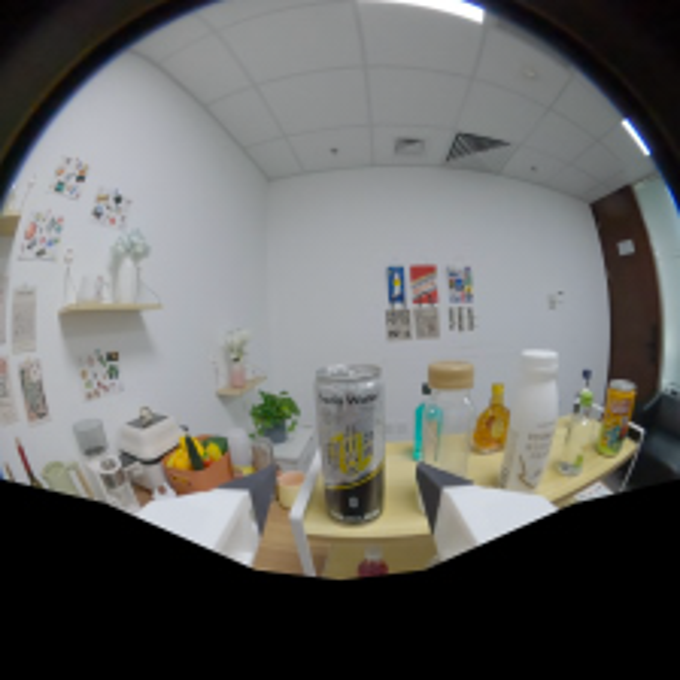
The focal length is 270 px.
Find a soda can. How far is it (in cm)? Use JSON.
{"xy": [350, 399], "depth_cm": 18.4}
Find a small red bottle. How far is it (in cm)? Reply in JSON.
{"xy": [371, 566], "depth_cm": 22.6}
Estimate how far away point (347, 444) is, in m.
0.187
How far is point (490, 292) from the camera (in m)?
1.852
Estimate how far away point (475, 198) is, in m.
1.803
